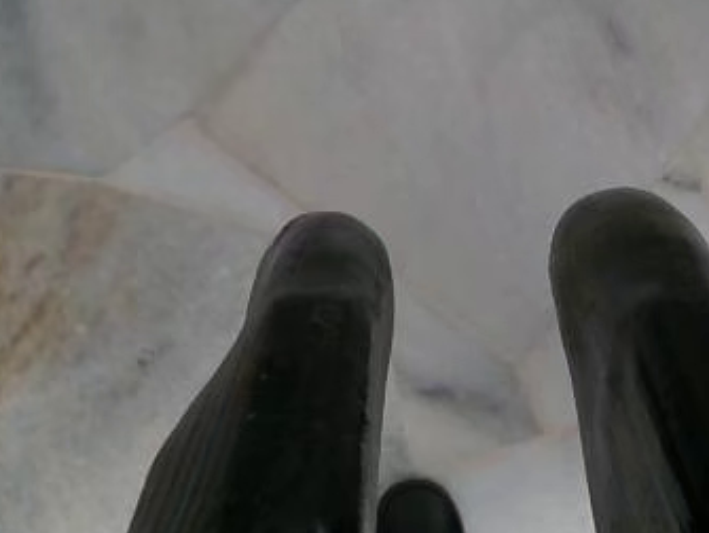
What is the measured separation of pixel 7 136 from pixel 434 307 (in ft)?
1.17

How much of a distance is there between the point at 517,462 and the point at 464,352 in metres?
0.09

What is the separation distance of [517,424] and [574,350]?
0.59m

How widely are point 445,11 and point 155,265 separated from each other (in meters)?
0.30

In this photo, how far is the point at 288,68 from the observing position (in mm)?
675

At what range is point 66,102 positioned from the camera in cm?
67.8

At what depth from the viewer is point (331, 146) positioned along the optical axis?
0.67 m

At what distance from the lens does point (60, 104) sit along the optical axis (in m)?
0.68

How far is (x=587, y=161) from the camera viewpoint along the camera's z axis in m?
0.67

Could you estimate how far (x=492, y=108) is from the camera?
0.67 meters

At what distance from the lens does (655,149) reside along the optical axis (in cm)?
66.9

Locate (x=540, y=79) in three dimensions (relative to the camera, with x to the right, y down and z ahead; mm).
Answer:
(149, -150, 672)

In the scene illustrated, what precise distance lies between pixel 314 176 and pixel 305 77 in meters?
0.08

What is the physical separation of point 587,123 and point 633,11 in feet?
0.34

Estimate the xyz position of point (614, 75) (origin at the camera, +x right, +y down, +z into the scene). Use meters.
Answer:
(0.210, -0.154, 0.671)

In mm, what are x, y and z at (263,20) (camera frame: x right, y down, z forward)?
(-71, -195, 677)

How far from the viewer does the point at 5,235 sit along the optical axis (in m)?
0.68

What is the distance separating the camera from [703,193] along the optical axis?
0.67m
